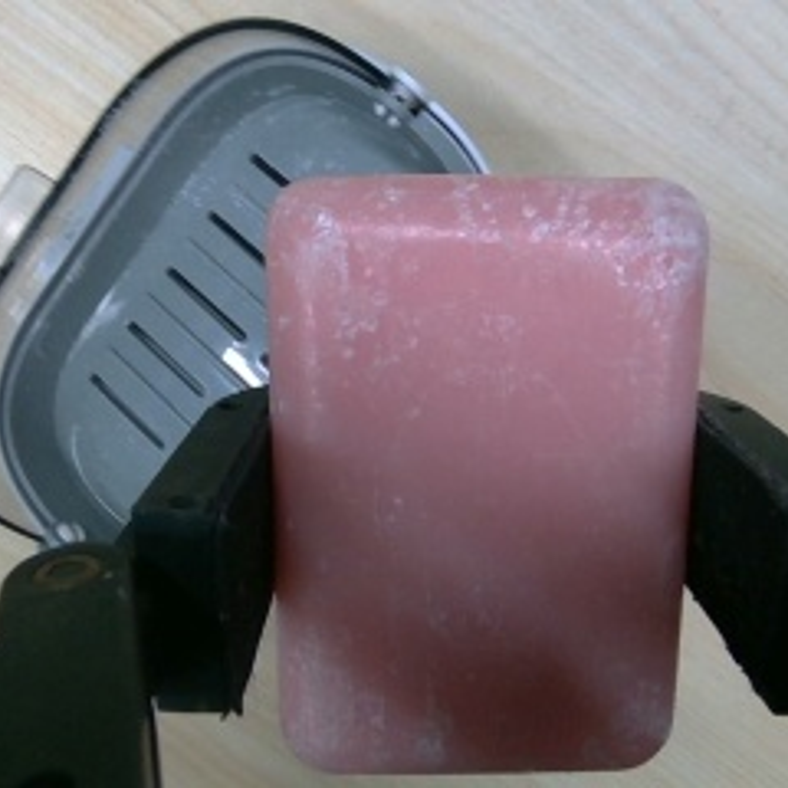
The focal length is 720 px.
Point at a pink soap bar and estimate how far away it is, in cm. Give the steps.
Pixel: (487, 300)
Opposite edges: (277, 474), (687, 474)
Size in the image = 687 - 277 = 410 px
True size ≈ 4.8 cm
Depth = focal length * true size / size in the image = 720 * 4.8 / 410 = 8.4 cm
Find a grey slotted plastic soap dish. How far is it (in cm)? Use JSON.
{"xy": [116, 329], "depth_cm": 16.8}
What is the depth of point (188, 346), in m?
0.165
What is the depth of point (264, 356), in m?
0.162
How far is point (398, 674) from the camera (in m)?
0.087
